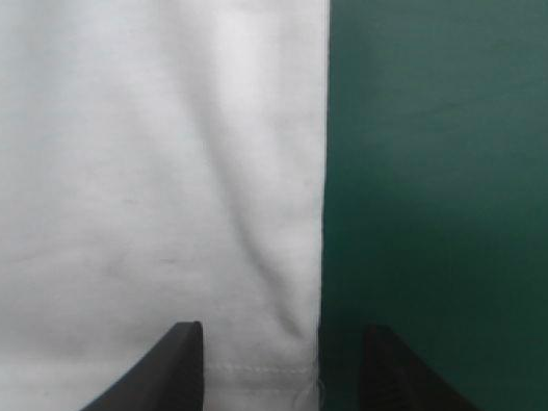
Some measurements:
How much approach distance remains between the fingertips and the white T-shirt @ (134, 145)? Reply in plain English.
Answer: Depth-wise, along the approach, the white T-shirt @ (134, 145) lies in front of the fingers by 1.5 cm.
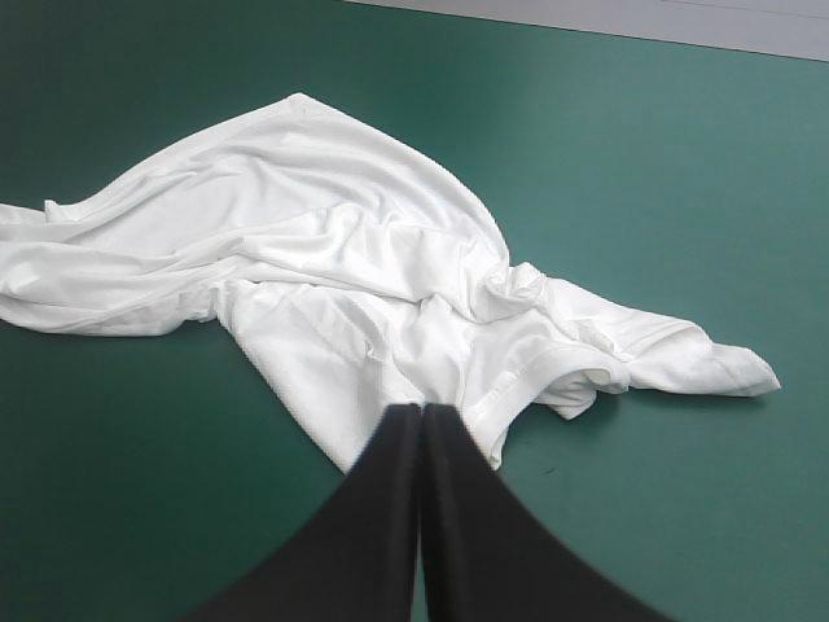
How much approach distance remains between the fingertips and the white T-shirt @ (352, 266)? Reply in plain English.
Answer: Depth-wise, along the approach, the white T-shirt @ (352, 266) lies in front of the fingers by 39.6 cm.
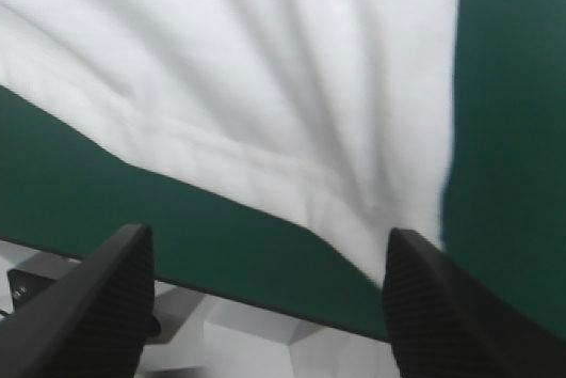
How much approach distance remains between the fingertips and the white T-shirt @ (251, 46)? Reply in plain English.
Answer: Depth-wise, along the approach, the white T-shirt @ (251, 46) lies in front of the fingers by 6.0 cm.
